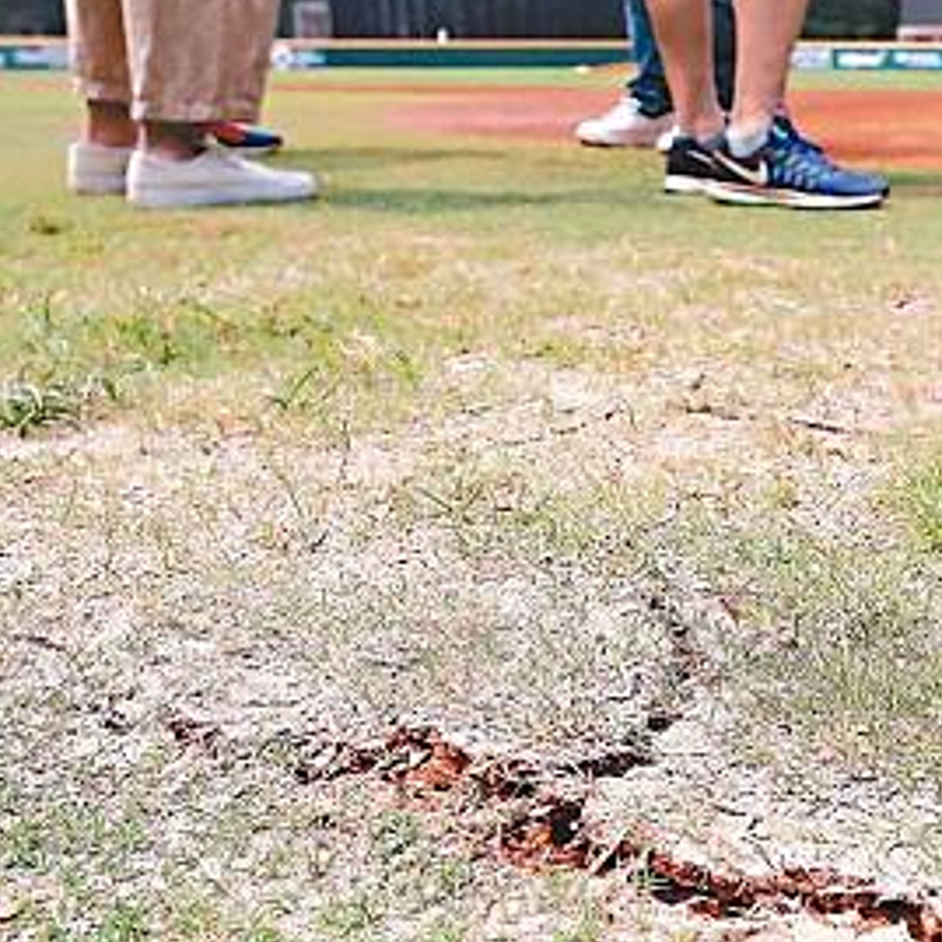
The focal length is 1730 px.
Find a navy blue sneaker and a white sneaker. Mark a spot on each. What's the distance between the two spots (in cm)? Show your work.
Navy blue sneaker: at (793, 176), depth ≈ 237.4 cm
White sneaker: at (215, 183), depth ≈ 234.7 cm
Difference across the image ≈ 78.4 cm
Depth difference = 237.4 − 234.7 = 2.7 cm
Straight-line distance = √(difference across the image² + depth difference²) = √(78.4² + 2.7²) = 78.4 cm
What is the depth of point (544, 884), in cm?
85.7
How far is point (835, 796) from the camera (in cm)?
90.0
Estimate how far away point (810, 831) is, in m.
0.883
